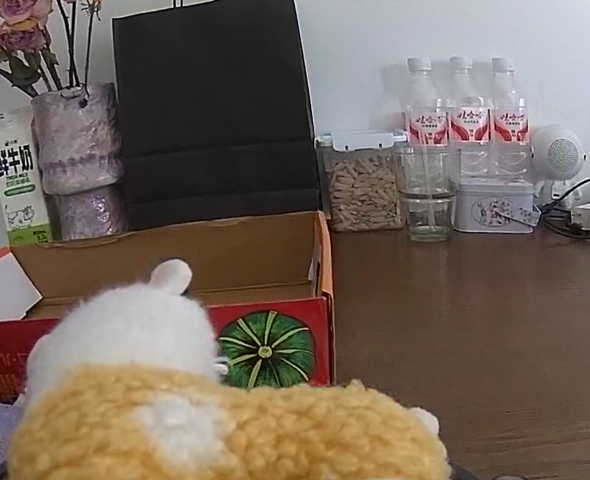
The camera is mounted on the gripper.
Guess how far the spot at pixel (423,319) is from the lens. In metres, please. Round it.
The spot at pixel (423,319) has a depth from the camera of 0.43 metres.
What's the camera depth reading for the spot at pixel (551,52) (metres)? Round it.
The scene depth at the spot at pixel (551,52) is 0.73 metres.
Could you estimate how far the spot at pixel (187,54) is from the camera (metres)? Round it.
The range from the camera to the spot at pixel (187,54) is 0.68 metres.
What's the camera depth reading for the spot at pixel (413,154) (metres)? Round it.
The z-distance from the camera to the spot at pixel (413,154) is 0.68 metres.
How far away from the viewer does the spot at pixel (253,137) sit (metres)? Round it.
As far as I can tell, the spot at pixel (253,137) is 0.69 metres from the camera.
